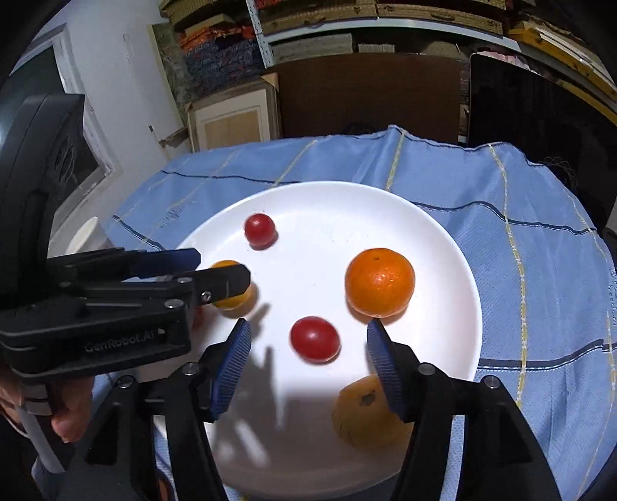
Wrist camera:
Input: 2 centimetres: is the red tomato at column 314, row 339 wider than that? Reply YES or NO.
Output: YES.
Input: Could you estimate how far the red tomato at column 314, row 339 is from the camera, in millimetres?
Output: 129 millimetres.
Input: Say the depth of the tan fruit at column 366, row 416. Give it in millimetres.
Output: 91 millimetres.
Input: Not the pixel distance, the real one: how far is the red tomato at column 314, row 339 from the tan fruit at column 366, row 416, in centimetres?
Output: 5.3 centimetres.
